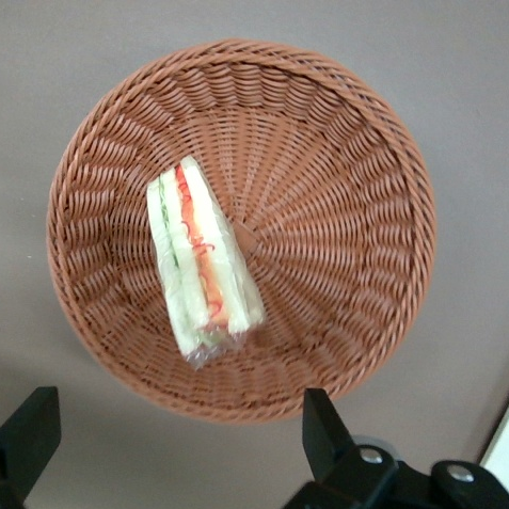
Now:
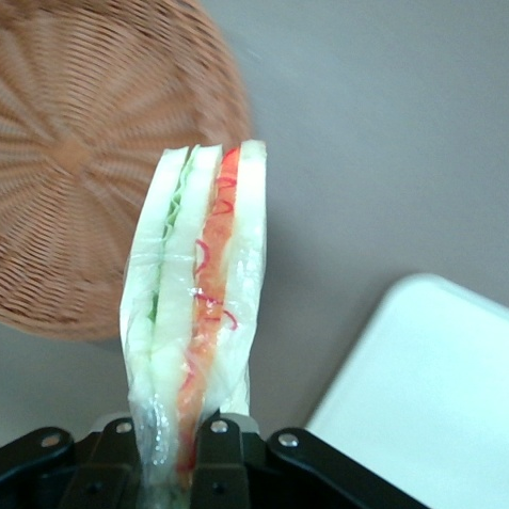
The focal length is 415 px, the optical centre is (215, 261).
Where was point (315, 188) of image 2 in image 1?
[469, 237]
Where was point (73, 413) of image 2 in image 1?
[240, 488]
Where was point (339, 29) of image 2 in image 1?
[482, 89]
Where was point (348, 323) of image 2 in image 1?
out of view
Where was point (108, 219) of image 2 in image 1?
[274, 297]
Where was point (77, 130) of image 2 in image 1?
[238, 218]
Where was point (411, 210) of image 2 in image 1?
out of view
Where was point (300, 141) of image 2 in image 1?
[452, 196]
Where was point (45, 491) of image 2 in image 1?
on the gripper
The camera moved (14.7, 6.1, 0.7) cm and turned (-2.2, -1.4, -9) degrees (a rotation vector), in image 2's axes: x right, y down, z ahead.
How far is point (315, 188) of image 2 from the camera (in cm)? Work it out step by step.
Match in image 1: (469, 237)
Lens distortion: small
With the camera's turn undone = (469, 237) rotated by (2.2, 1.4, 9) degrees = (485, 262)
Parallax in x = 485 - 315 = 170 px
Pixels from centre = 485 - 215 = 270 px
Depth = (focal length · move right - pixels from centre · move ahead) / parallax = (415 · 14.7 - 270 · 0.7) / 170 = (6100.5 - 189) / 170 = 5911.5 / 170 = 34.8 cm
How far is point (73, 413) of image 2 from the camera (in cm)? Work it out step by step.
Match in image 1: (240, 488)
Lens distortion: small
With the camera's turn undone = (240, 488) rotated by (2.2, 1.4, 9) degrees = (216, 470)
Parallax in x = 216 - 73 = 143 px
Pixels from centre = 216 - 215 = 1 px
Depth = (focal length · move right - pixels from centre · move ahead) / parallax = (415 · 14.7 - 1 · 0.7) / 143 = (6100.5 - 0.7) / 143 = 6099.8 / 143 = 42.7 cm
